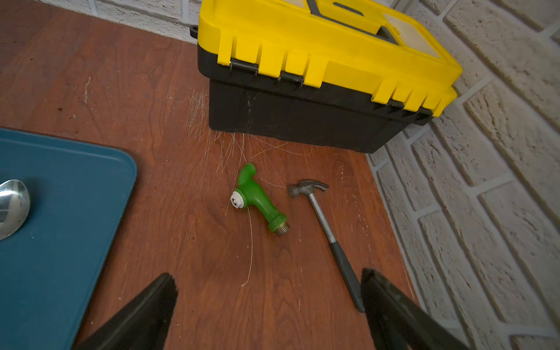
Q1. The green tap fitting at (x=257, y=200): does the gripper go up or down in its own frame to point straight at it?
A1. down

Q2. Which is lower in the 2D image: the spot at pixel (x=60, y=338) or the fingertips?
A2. the spot at pixel (x=60, y=338)

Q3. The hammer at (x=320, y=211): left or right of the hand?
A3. right

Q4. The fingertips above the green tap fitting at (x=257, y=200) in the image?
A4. no

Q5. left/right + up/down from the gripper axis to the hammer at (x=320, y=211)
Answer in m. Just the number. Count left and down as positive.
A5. -0.071, 0.089

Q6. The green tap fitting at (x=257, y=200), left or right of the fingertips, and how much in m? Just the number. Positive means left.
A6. 0.020

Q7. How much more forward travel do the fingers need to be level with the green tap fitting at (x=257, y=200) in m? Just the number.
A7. 0.145

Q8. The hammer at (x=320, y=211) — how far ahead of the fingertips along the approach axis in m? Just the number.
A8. 0.171

